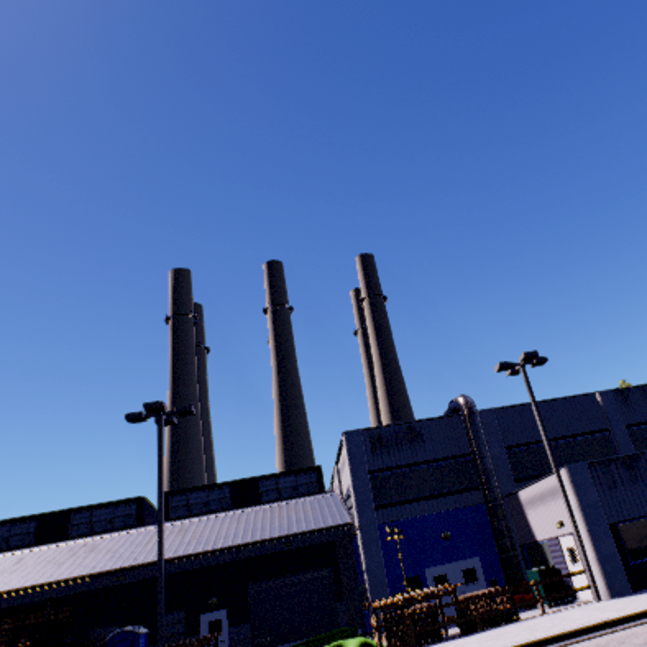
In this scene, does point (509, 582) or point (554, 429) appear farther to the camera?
point (554, 429)

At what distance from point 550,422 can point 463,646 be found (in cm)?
1703

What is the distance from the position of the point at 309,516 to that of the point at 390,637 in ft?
41.0

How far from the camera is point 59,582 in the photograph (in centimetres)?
2733

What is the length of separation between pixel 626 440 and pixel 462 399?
1043 centimetres

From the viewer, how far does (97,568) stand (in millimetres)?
28101

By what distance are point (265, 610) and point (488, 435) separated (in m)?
16.9

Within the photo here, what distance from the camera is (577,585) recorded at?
2128 centimetres

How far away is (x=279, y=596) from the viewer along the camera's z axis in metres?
32.6

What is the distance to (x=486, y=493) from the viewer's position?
88.8ft

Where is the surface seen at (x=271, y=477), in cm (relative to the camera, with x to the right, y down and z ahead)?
(-328, 1110, 3854)

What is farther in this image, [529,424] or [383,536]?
[529,424]

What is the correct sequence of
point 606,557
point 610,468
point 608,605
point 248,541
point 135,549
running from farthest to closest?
point 135,549 → point 248,541 → point 610,468 → point 606,557 → point 608,605

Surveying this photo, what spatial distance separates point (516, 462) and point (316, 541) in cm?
1365

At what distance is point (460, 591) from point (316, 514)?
9.17 meters

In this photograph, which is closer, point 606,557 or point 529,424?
point 606,557

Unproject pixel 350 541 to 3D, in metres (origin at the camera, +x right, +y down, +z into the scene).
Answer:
(1.70, 11.72, 28.24)

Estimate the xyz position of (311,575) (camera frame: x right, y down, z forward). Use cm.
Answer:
(-43, 1573, 3317)

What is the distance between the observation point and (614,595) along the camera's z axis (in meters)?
18.5

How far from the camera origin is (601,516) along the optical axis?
19.8 meters

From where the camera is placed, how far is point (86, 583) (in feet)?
108

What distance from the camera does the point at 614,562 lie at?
19.0m

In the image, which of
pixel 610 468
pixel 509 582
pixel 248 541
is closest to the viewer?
pixel 610 468
